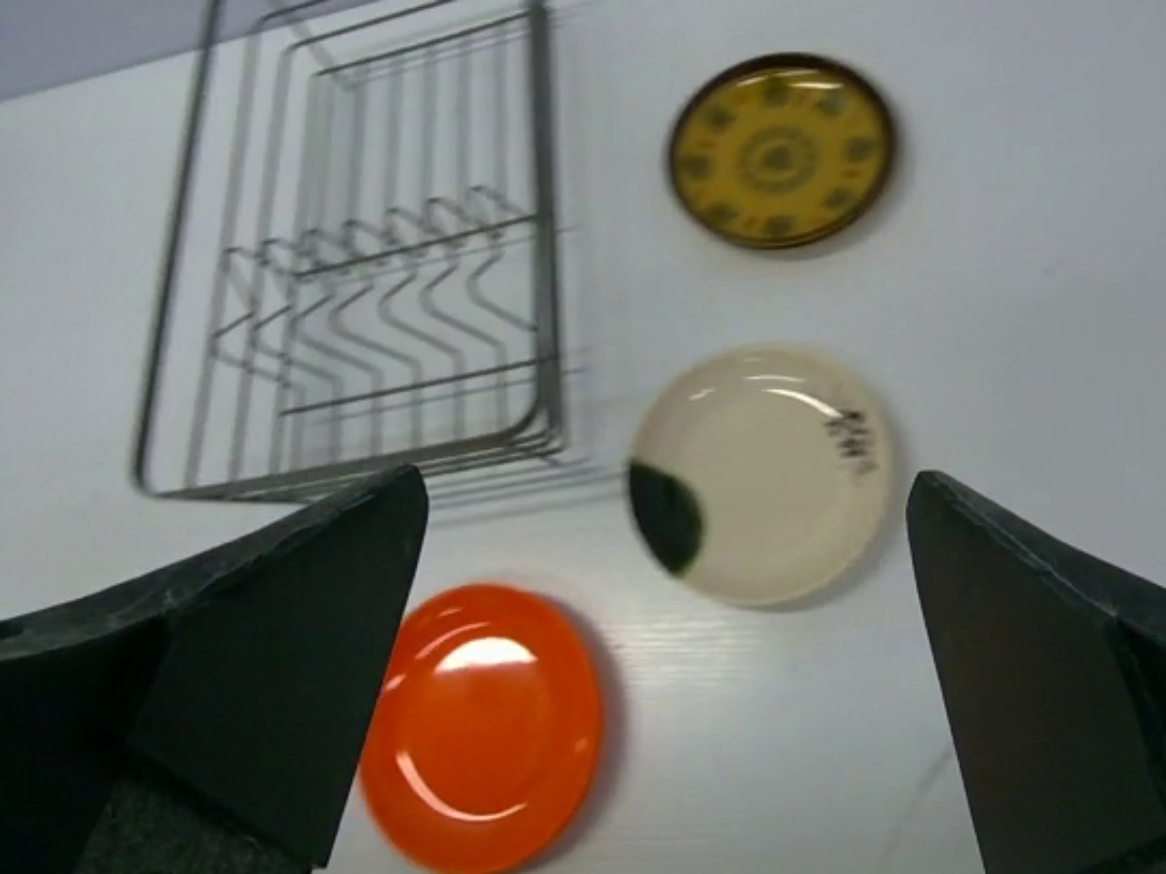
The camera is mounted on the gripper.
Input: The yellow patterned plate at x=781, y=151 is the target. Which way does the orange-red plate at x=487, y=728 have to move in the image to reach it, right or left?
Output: right
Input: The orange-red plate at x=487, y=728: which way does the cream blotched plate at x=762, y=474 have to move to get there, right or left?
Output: left
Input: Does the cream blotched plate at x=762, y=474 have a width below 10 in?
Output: yes
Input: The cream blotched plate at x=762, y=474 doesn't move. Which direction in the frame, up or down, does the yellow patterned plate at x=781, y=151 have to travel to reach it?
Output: down
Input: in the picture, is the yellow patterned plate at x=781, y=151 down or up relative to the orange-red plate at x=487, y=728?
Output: up
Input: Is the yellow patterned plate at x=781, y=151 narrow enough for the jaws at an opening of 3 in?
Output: no
